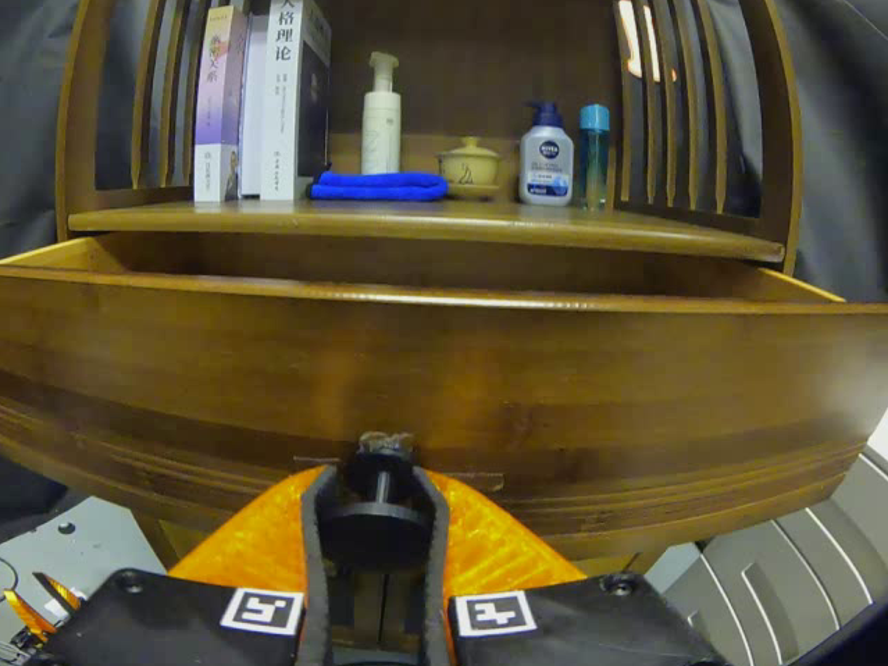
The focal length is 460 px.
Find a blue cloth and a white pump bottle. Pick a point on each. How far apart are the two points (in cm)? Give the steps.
Blue cloth: at (336, 185), depth ≈ 43.0 cm
White pump bottle: at (380, 153), depth ≈ 47.6 cm
Offset across the image ≈ 6.8 cm
Depth offset = 47.6 − 43.0 = 4.6 cm
Straight-line distance = √(offset across the image² + depth offset²) = √(6.8² + 4.6²) = 8.2 cm
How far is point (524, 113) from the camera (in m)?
0.545
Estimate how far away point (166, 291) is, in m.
0.142
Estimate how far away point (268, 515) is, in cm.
10.6
